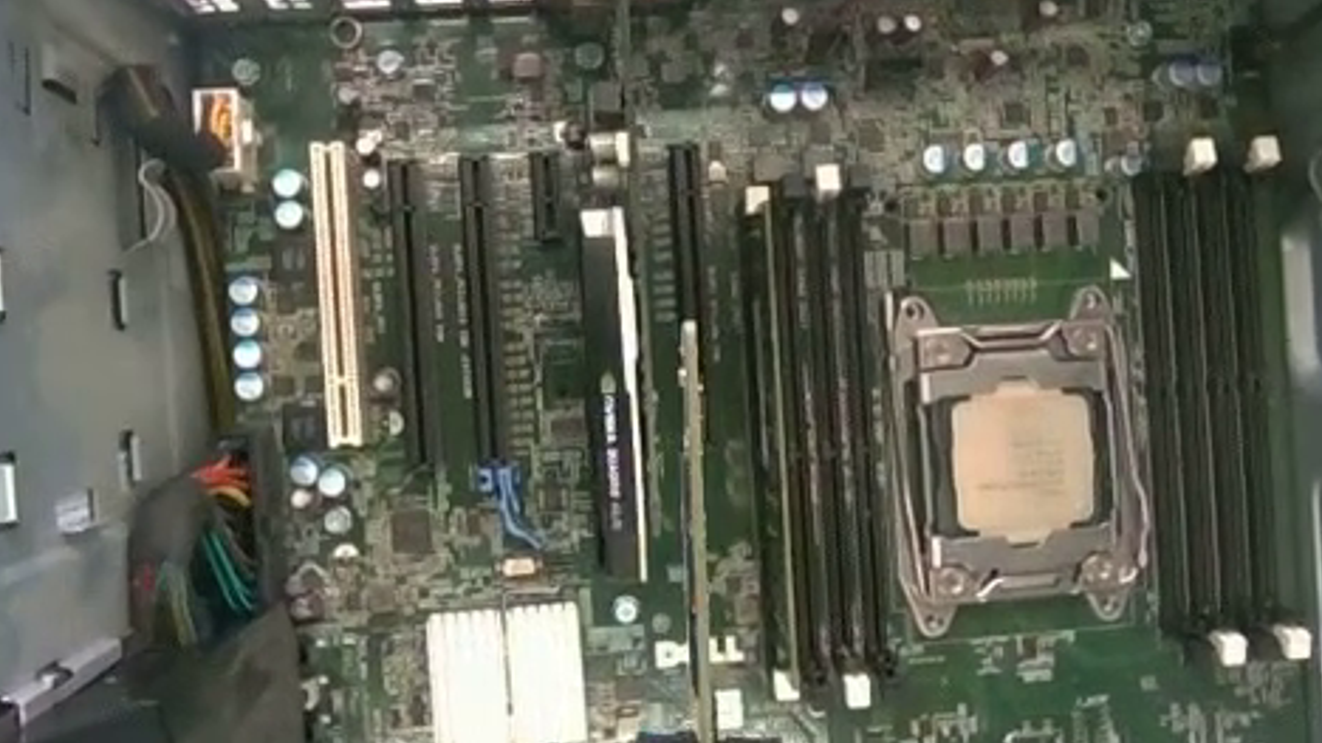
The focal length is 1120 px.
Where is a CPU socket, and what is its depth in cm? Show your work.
Pixel: (1015, 453)
Endpoints: (1006, 327), (1027, 597)
Size in the image = sqrt((1027 - 1006)^2 + (597 - 327)^2) = 271 px
Actual size: about 8.2 cm
Distance = focal length * actual size / size in the image = 1120 * 8.2 / 271 = 33.9 cm
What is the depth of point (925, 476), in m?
0.334
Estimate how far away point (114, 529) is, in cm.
25.3
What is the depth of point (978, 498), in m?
0.334
